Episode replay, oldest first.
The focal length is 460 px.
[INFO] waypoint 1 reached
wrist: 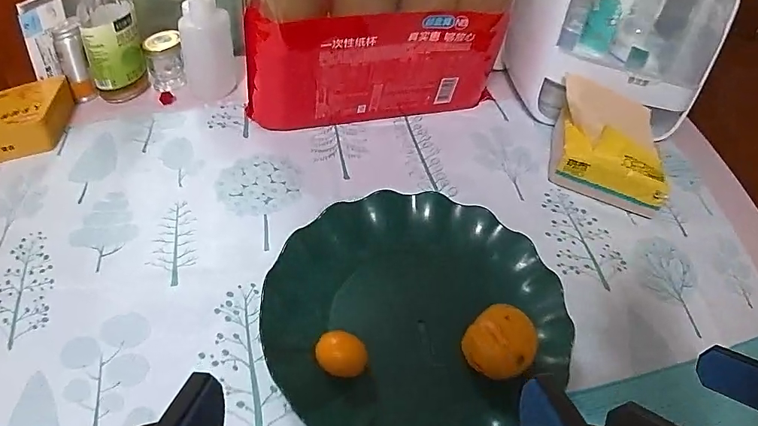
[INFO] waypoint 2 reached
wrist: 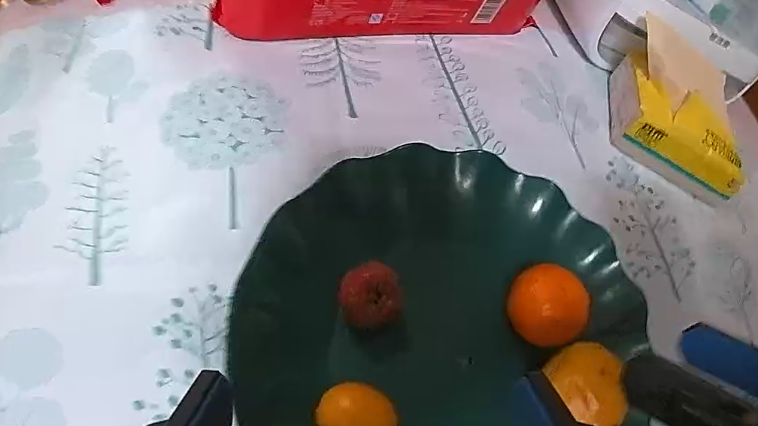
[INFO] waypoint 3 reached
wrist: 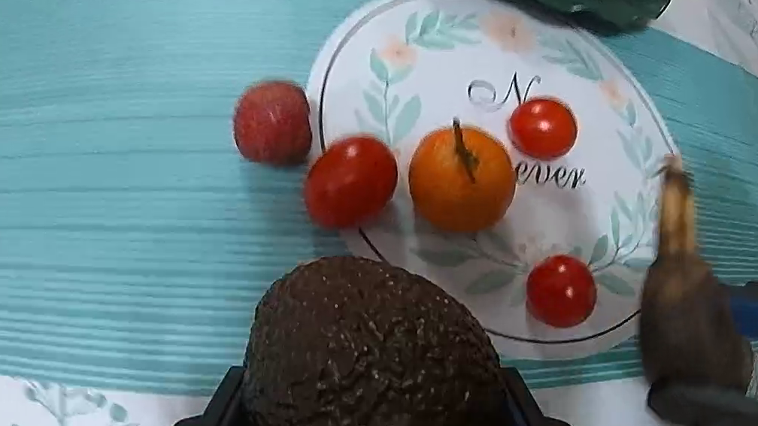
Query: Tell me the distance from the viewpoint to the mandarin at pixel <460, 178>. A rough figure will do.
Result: approx. 0.15 m
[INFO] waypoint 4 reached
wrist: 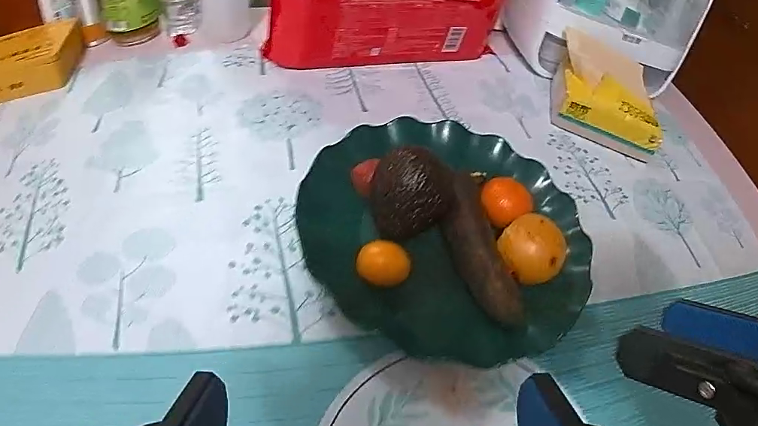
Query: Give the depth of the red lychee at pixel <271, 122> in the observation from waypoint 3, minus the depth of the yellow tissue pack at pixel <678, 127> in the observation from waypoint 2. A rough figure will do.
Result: -0.15 m
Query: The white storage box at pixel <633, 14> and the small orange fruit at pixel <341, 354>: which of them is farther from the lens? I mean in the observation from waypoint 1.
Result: the white storage box
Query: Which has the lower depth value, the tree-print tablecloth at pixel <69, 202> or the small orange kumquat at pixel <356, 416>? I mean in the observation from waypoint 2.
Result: the small orange kumquat
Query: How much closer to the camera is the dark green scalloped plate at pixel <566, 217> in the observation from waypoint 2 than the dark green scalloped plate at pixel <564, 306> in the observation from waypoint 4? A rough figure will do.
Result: 0.06 m
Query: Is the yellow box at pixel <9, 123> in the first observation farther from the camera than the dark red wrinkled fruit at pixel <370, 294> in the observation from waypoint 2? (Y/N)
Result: Y
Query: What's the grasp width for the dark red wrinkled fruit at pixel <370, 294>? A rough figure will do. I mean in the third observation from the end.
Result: approx. 0.03 m
